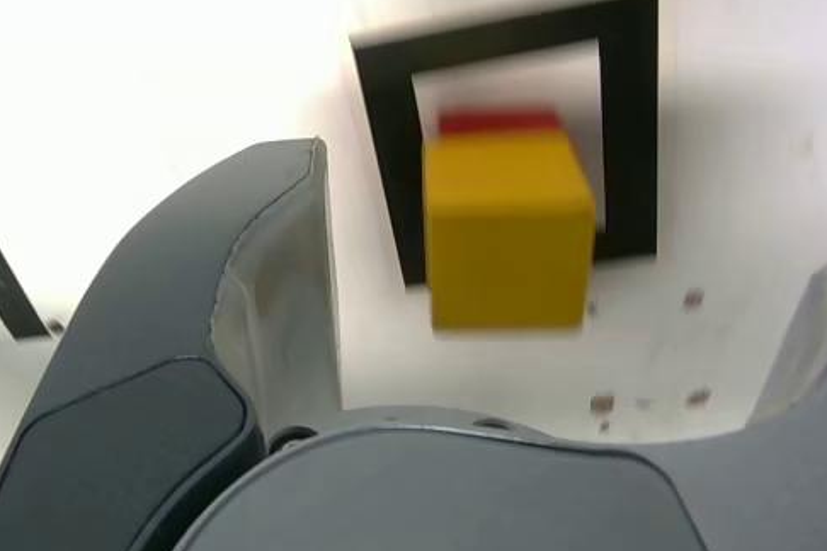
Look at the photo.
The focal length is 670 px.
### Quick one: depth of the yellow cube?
0.184 metres.

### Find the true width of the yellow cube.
0.046 metres.

